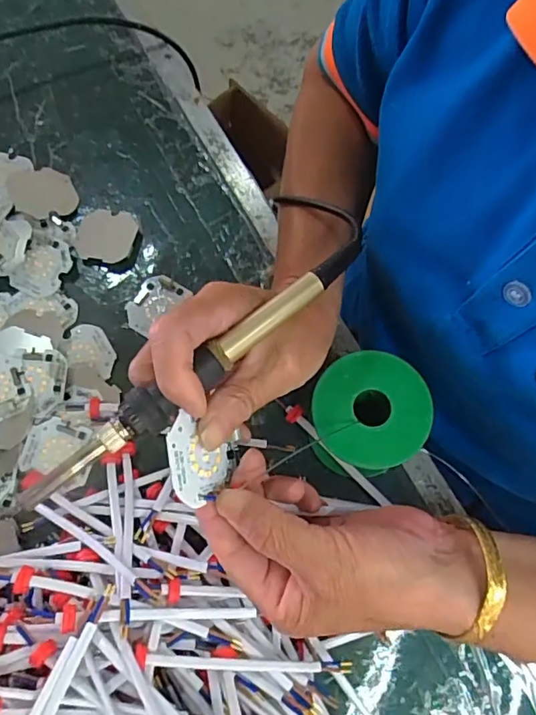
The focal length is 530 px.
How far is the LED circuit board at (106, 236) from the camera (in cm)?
40.8
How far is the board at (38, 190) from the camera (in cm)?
42.0
